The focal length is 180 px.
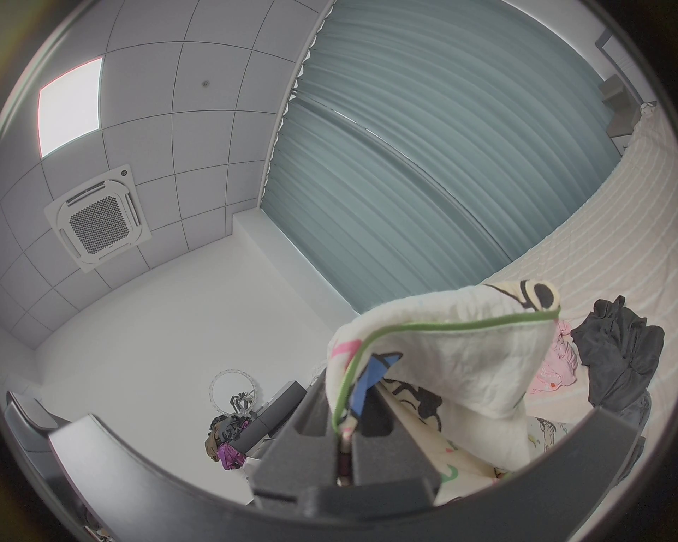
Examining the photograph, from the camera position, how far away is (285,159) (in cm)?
192.4

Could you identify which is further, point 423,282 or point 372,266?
point 372,266

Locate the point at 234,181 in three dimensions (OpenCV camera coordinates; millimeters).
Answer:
(-1299, -1109, 1943)

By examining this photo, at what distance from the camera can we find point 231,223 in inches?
96.67

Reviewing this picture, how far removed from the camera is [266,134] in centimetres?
173.9

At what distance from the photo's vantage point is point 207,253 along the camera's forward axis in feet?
7.43

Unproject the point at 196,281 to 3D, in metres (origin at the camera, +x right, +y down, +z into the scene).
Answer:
(-1.851, 0.128, 1.999)

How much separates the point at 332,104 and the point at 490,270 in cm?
195.5

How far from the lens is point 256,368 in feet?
5.82

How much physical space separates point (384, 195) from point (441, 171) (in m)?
0.50

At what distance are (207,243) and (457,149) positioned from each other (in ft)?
10.19

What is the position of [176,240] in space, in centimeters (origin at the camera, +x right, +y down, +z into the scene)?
(-206.8, -38.7, 183.7)

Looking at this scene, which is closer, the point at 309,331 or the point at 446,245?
the point at 446,245

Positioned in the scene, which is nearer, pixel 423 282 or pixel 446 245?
pixel 446 245

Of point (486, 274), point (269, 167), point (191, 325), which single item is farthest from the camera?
point (269, 167)

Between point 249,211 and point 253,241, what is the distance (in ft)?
2.01

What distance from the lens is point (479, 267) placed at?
1.22 m

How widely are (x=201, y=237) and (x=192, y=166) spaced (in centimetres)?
107.6

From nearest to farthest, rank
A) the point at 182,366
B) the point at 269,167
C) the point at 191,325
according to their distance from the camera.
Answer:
the point at 182,366, the point at 191,325, the point at 269,167

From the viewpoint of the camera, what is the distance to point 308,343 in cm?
218.9

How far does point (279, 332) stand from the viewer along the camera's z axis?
2125 mm

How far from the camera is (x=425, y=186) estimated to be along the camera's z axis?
4.020 ft

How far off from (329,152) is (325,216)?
2.205 feet
